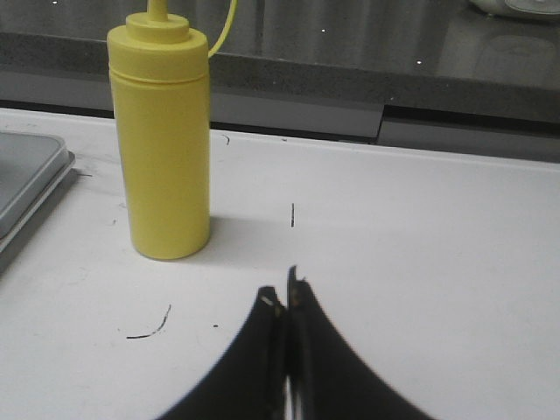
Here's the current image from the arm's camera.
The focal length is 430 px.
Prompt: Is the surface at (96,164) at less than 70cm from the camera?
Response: Yes

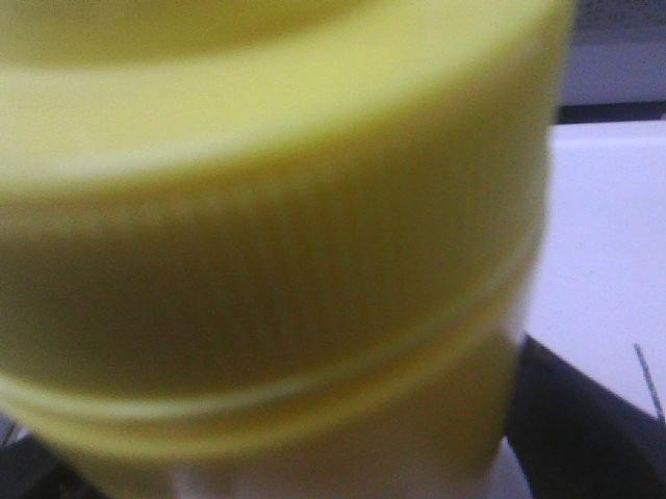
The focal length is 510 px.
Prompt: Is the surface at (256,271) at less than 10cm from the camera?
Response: No

